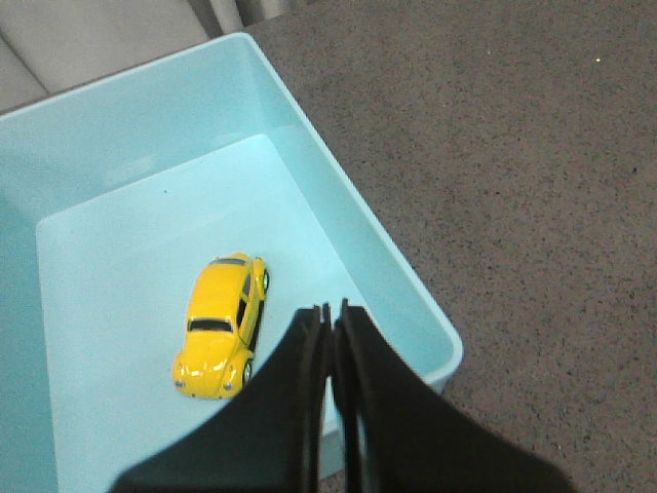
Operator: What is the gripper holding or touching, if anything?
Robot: Possibly the box's side wall
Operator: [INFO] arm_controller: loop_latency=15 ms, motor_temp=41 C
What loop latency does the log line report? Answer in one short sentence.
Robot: The log line reports a loop latency of 15 ms.
Operator: Judging by depth only, is pixel (84, 19) nearer to the viewer than pixel (179, 326)? Answer yes or no.
Robot: no
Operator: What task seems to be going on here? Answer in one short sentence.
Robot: The robot seems to be either moving the light blue box or handling the toy car inside it.
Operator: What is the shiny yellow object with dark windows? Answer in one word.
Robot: Car
Operator: At what distance from the camera does the yellow beetle at (223, 325) appear? I need it in cm. Number only.
Robot: 31.9
